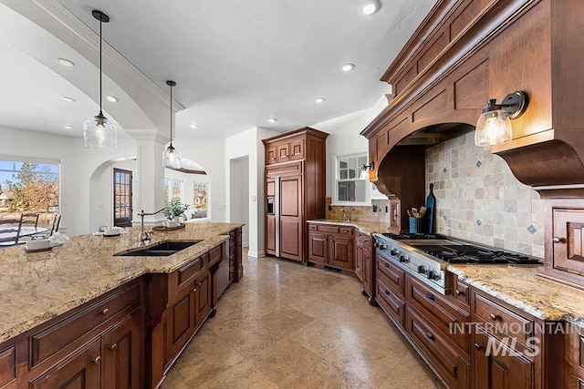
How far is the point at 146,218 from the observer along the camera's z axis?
12.4 feet

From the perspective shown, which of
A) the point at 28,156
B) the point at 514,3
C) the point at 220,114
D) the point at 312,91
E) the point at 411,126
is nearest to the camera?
the point at 514,3

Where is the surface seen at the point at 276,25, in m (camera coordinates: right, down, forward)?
(-0.14, -1.53, 2.26)

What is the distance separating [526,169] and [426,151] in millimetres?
1897

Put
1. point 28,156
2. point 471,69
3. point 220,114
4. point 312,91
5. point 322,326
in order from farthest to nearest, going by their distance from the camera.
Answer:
point 28,156 → point 220,114 → point 312,91 → point 322,326 → point 471,69

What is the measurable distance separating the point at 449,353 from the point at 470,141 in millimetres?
1766

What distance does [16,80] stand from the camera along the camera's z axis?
3.41 meters

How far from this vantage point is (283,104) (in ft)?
13.8

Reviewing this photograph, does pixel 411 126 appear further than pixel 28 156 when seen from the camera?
No

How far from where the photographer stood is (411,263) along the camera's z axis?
6.84 feet

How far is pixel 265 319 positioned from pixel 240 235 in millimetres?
1574

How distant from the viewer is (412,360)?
2070mm

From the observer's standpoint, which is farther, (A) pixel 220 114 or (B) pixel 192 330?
(A) pixel 220 114

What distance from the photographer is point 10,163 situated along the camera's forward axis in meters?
5.57

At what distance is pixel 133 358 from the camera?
1511 mm

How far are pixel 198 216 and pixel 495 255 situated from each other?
33.1ft

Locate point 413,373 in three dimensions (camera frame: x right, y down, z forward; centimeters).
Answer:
(94, 138, 192)

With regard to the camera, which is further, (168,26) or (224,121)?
(224,121)

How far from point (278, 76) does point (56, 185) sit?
660cm

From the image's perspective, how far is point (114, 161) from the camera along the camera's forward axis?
6.89 metres

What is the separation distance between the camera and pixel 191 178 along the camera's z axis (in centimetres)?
1030

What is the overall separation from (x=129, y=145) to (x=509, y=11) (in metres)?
7.77

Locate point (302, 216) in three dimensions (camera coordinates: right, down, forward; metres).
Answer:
(0.20, 0.43, 4.85)
